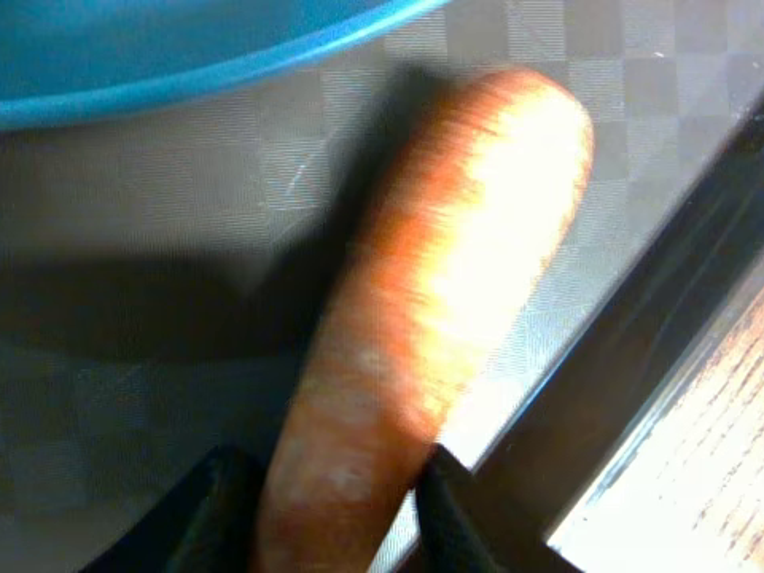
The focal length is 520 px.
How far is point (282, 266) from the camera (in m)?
0.097
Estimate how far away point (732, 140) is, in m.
0.111
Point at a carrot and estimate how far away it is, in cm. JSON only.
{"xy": [467, 225], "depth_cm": 7.8}
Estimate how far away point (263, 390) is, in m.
0.098
